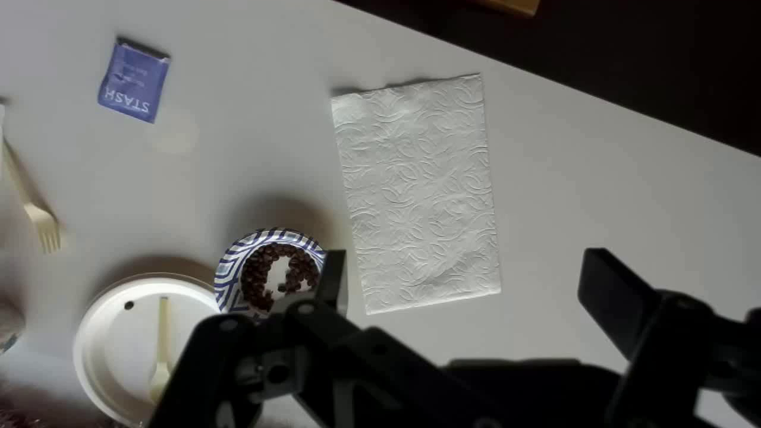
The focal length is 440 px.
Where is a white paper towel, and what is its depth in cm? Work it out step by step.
Location: (419, 196)
Edge pixels: (404, 84), (440, 303)
Apparent span = √((440 − 404)² + (303 − 84)²) = 222 px
True span ≈ 28.3 cm
Depth = focal length × true span / apparent span = 440 × 28.3 / 222 = 56.1 cm
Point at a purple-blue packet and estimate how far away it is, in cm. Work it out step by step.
Location: (134, 84)
Edge pixels: (124, 113), (146, 45)
Apparent span = √((146 − 124)² + (113 − 45)²) = 71 px
True span ≈ 8.1 cm
Depth = focal length × true span / apparent span = 440 × 8.1 / 71 = 50.2 cm
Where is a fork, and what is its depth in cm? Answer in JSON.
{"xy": [41, 216], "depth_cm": 52.1}
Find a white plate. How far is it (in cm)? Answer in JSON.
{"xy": [88, 345], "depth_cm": 54.7}
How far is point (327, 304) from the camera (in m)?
0.124
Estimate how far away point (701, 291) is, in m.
0.599
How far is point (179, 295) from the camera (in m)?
0.556
